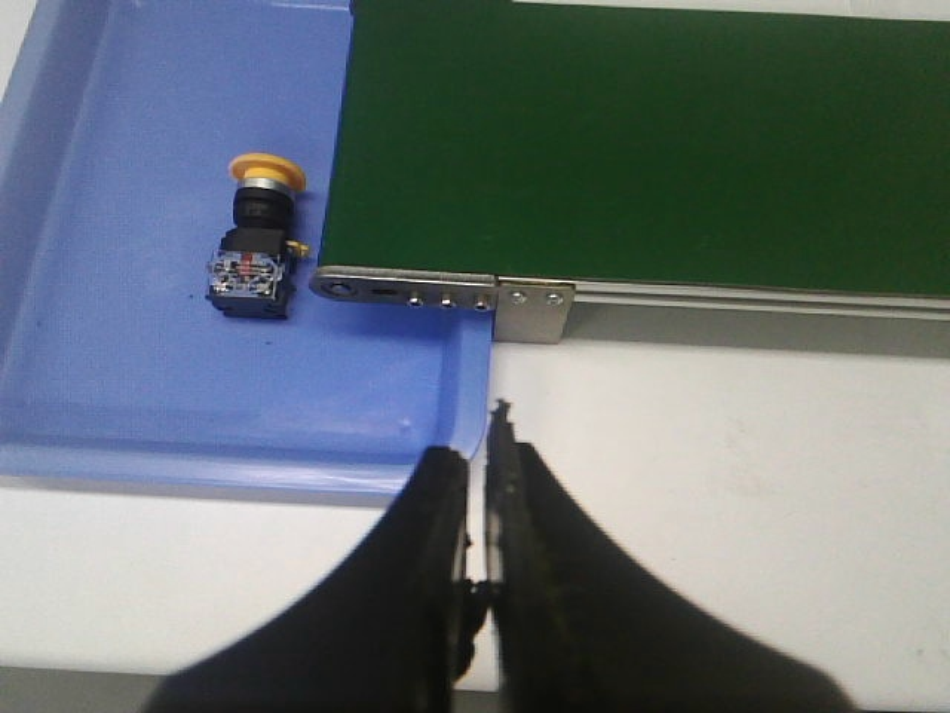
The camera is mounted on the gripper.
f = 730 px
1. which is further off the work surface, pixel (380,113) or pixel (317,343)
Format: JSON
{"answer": "pixel (380,113)"}
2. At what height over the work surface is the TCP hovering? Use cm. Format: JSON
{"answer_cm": 22.8}
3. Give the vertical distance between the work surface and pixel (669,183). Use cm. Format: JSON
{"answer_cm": 6.9}
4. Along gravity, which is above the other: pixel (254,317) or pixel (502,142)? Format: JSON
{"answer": "pixel (502,142)"}
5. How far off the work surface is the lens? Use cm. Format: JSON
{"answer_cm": 34.9}
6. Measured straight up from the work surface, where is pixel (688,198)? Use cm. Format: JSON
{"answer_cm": 6.9}
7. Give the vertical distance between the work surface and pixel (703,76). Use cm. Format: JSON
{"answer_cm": 7.0}
